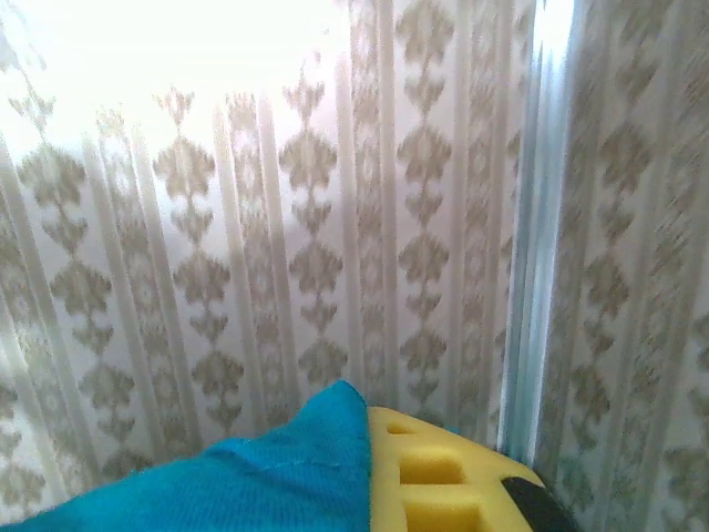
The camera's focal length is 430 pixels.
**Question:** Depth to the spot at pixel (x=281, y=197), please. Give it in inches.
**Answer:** 20.3

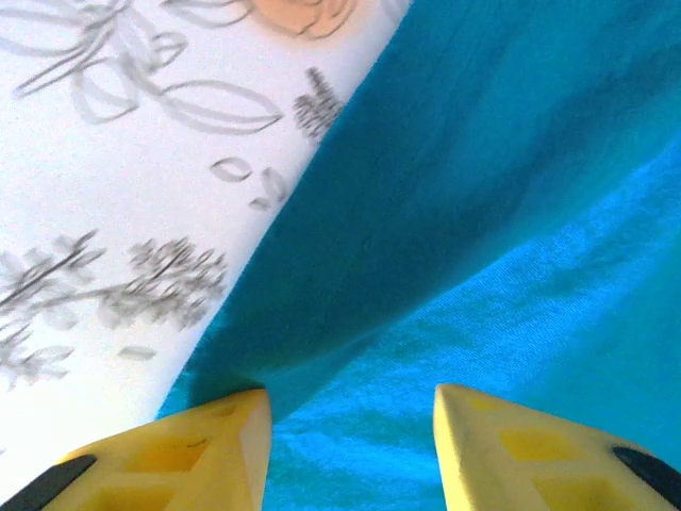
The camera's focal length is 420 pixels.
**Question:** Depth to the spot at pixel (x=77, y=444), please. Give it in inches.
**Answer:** 3.2

